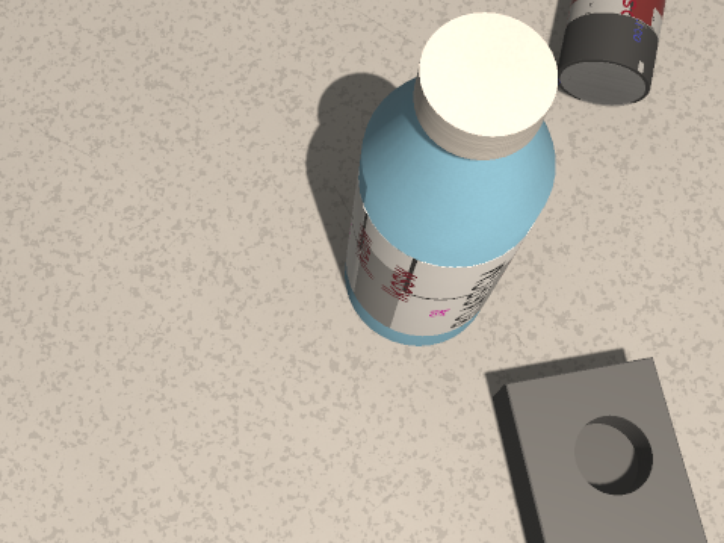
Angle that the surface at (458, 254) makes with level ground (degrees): 89
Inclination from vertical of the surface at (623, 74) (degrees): 1
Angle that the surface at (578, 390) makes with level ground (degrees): 0
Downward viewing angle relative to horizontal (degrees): 73
